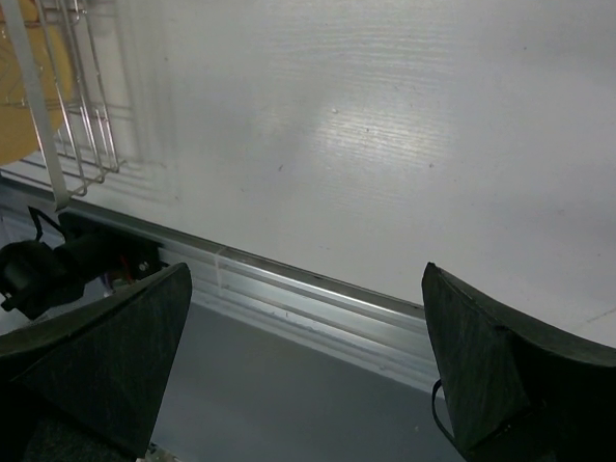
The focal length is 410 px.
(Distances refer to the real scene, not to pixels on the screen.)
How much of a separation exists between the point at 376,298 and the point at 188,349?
34.7 cm

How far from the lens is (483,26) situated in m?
0.268

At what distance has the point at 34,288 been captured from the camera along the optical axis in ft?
1.551

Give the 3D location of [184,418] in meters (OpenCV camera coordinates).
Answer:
(-0.219, 0.332, 0.728)

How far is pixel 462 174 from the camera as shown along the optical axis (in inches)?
12.50

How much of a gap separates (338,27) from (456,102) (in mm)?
110

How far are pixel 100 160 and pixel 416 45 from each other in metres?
0.421

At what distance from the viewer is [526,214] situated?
306 millimetres

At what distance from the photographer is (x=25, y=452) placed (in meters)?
0.072

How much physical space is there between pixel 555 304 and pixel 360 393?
0.244 meters

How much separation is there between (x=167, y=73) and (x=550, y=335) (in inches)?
17.06

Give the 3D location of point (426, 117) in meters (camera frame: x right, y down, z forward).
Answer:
(0.092, -0.088, 0.312)

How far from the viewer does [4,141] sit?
0.449 meters

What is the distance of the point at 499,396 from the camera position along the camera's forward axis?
84 mm

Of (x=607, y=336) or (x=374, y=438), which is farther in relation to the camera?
(x=374, y=438)

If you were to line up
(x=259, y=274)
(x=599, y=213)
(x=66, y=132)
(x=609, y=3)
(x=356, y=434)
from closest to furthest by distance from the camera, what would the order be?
1. (x=609, y=3)
2. (x=599, y=213)
3. (x=259, y=274)
4. (x=356, y=434)
5. (x=66, y=132)

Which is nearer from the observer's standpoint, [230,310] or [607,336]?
[607,336]

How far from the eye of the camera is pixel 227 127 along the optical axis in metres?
0.412

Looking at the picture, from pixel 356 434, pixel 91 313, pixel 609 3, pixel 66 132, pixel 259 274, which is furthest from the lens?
pixel 66 132

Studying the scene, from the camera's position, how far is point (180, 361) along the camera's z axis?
64.8 cm

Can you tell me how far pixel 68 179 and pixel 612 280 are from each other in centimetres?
65.6

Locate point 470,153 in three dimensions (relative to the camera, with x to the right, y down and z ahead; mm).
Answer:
(125, -60, 307)

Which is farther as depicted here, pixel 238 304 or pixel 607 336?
pixel 238 304
